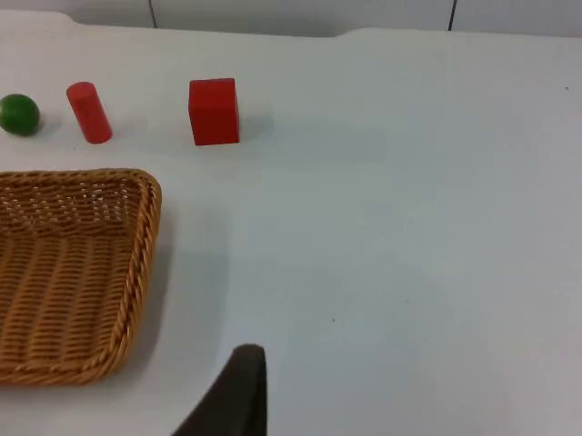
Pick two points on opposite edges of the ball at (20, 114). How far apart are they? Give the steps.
Real size ~ 4.5 cm
Opposite edges: (20, 94), (20, 136)
Size in pixels = 136 - 94 = 42 px
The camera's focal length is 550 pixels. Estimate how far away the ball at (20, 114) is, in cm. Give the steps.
Depth = focal length * real size / size in pixels = 550 * 4.5 / 42 = 58.9 cm
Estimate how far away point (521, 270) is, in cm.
46.8
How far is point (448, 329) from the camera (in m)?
0.434
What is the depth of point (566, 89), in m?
0.631
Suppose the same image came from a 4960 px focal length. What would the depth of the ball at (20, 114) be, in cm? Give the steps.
Depth = focal length * real size / size in pixels = 4960 * 4.5 / 42 = 531.4 cm
